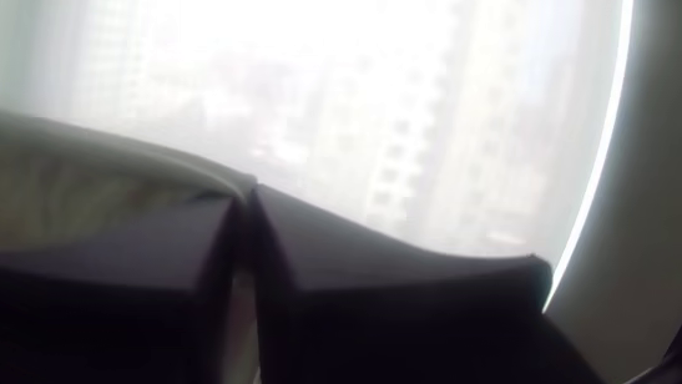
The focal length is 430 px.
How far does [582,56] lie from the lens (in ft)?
2.492

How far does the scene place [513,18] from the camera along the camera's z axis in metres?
0.743

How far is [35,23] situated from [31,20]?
0.015 m

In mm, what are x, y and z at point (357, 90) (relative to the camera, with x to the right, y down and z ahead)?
(32, -188, 788)

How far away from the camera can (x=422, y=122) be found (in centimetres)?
80.6

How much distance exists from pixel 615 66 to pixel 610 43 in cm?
5.1

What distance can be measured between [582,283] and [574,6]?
607mm

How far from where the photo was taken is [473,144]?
0.817m

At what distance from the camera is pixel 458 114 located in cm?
80.1

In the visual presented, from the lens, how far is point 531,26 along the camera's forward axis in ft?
2.449

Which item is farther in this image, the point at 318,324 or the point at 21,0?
the point at 21,0

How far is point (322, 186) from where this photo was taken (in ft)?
2.766

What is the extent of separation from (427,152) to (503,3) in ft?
1.070

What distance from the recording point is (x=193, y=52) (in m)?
0.765

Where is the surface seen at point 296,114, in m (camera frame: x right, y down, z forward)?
(-0.085, -0.148, 0.801)

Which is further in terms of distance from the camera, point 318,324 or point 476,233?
point 476,233

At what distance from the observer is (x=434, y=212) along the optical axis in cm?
85.8

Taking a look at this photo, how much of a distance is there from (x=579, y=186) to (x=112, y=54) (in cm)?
104.2

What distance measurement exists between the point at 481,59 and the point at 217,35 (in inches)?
20.33

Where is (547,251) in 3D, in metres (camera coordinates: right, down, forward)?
(0.465, 0.155, 0.880)

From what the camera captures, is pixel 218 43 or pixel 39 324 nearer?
pixel 39 324
